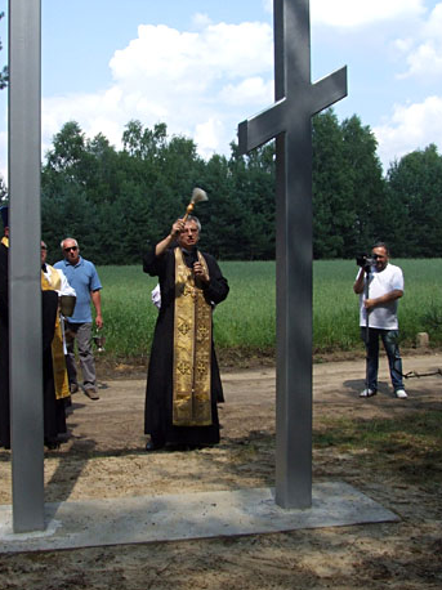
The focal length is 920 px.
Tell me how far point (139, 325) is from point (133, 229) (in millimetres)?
46901

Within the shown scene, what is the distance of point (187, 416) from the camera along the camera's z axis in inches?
304

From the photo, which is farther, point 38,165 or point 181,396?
point 181,396

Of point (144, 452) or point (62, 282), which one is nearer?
point (144, 452)

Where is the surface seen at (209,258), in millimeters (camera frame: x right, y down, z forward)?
(-106, -331, 8285)

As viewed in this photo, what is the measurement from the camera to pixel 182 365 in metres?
7.76

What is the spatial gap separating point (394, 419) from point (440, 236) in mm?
72407

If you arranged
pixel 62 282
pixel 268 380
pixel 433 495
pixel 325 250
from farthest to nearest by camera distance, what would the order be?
pixel 325 250 > pixel 268 380 > pixel 62 282 > pixel 433 495

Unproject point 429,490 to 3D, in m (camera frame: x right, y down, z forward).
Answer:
(1.41, 1.32, 6.40)

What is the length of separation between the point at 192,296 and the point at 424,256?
73575 millimetres

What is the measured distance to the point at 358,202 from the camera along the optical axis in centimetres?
8002

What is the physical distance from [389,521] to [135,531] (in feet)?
4.94

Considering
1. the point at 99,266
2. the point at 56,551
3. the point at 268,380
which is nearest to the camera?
the point at 56,551

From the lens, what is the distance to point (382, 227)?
78.1 metres

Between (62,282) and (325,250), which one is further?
(325,250)

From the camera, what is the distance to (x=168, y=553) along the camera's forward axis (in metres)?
4.96

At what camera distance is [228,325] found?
57.6 feet

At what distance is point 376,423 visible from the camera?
9.20 meters

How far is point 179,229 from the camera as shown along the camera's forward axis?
7.56 metres

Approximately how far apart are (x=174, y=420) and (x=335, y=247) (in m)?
66.0

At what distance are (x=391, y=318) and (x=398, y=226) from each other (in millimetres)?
68738

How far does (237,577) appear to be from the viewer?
4609 millimetres

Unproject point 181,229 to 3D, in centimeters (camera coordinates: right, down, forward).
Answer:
(-33, -54, 759)
